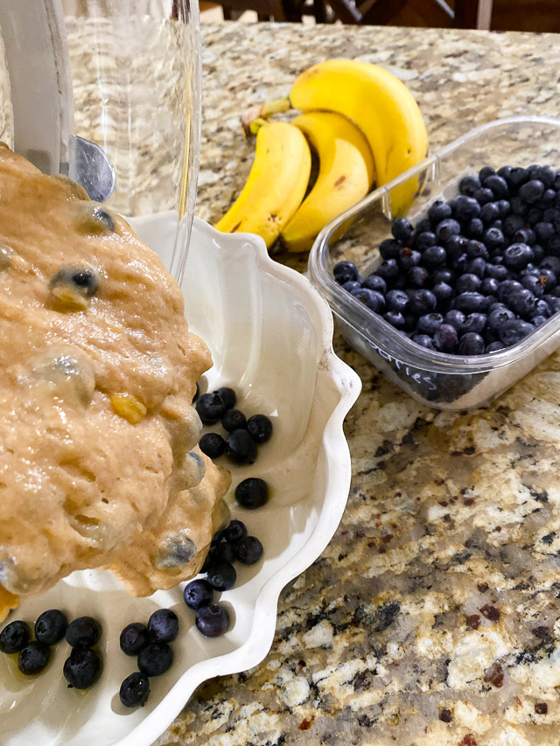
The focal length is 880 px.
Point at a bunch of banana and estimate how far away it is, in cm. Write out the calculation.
Location: (342, 143)
Opposite edges: (227, 231), (403, 84)
Apparent size = √((403 − 227)² + (231 − 84)²) = 229 px
Physical size ≈ 15.3 cm
Distance from the camera = focal length × physical size ÷ apparent size = 880 × 15.3 ÷ 229 = 58.8 cm
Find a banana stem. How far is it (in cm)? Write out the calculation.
Location: (263, 113)
Opposite edges: (241, 123), (289, 100)
Apparent size = √((289 − 241)² + (123 − 100)²) = 53 px
Physical size ≈ 3.8 cm
Distance from the camera = focal length × physical size ÷ apparent size = 880 × 3.8 ÷ 53 = 63.1 cm
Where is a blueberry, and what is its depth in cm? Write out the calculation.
Location: (76, 281)
Opposite edges: (51, 277), (98, 284)
Apparent size = √((98 − 51)² + (284 − 277)²) = 48 px
Physical size ≈ 1.8 cm
Distance from the camera = focal length × physical size ÷ apparent size = 880 × 1.8 ÷ 48 = 33.0 cm
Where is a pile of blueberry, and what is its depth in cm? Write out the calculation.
Location: (220, 576)
Opposite edges: (199, 630), (242, 523)
Apparent size = √((242 − 199)² + (630 − 523)²) = 115 px
Physical size ≈ 5.5 cm
Distance from the camera = focal length × physical size ÷ apparent size = 880 × 5.5 ÷ 115 = 42.1 cm
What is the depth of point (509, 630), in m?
0.417
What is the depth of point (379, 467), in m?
0.473
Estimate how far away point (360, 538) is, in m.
0.449
